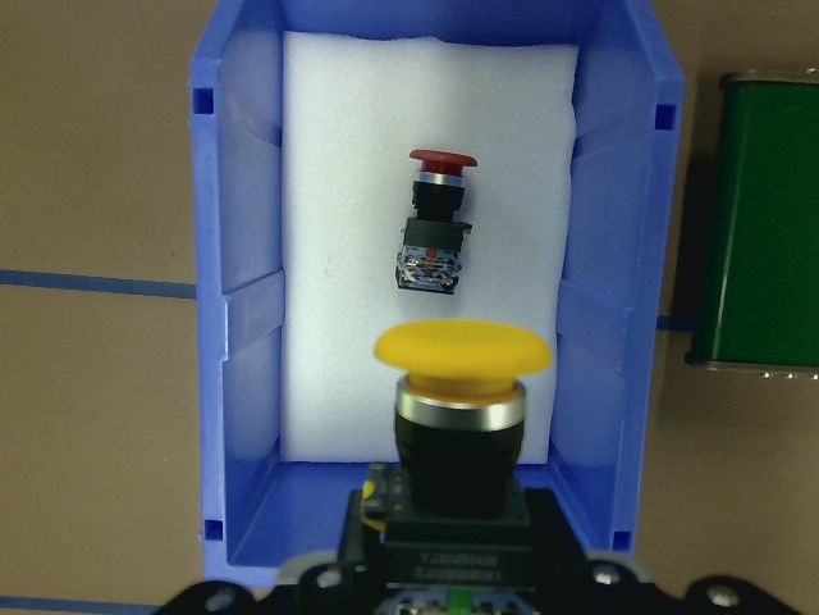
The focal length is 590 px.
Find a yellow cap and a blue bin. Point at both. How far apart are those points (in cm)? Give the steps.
Yellow cap: at (456, 359), depth ≈ 14.0 cm
Blue bin: at (271, 511), depth ≈ 33.9 cm
Difference in the image plane ≈ 13.8 cm
Depth difference = 33.9 - 14.0 = 19.9 cm
Distance = √(difference in the image plane² + depth difference²) = √(13.8² + 19.9²) = 24.2 cm
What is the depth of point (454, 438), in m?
0.13
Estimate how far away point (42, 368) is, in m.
0.40
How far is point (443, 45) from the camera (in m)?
0.35
